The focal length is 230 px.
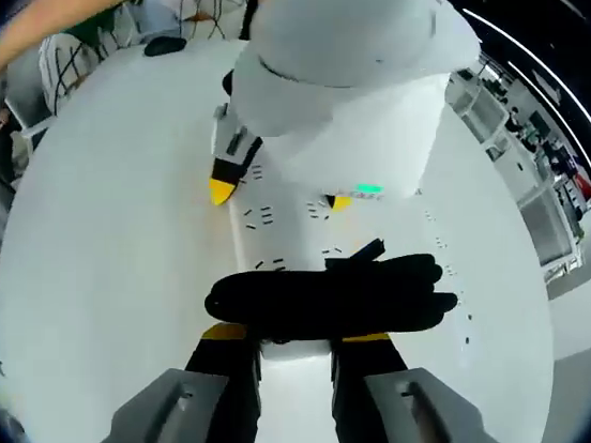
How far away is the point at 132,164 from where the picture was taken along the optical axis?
20.3cm

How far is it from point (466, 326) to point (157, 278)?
0.365 m

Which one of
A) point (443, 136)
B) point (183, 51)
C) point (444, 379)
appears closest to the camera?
point (444, 379)

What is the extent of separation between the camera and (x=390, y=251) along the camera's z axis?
239 millimetres

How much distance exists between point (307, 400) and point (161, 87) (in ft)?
1.488

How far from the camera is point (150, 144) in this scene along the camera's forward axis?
0.221 meters

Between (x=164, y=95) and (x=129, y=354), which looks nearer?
(x=129, y=354)

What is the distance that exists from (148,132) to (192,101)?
0.084 m

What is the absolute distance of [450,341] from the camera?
0.664 ft

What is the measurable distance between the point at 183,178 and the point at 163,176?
0.080ft

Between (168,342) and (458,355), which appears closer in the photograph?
(168,342)

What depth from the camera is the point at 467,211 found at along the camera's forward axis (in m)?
0.335

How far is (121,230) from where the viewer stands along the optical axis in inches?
6.70

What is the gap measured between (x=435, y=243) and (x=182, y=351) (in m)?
0.316

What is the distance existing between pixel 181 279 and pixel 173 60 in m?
0.432

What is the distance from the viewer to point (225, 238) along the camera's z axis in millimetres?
198

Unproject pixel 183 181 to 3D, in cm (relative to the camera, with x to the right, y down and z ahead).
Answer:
(-11.6, -4.1, 21.2)

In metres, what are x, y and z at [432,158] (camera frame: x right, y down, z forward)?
(0.266, -0.122, 0.374)

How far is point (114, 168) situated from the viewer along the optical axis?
194 millimetres

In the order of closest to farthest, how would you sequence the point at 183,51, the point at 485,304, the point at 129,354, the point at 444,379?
1. the point at 129,354
2. the point at 444,379
3. the point at 485,304
4. the point at 183,51

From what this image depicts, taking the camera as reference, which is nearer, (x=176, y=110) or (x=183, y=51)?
(x=176, y=110)

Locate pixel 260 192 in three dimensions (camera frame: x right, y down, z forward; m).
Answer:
(-0.027, -0.023, 0.177)

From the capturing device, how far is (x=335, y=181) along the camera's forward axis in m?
0.072
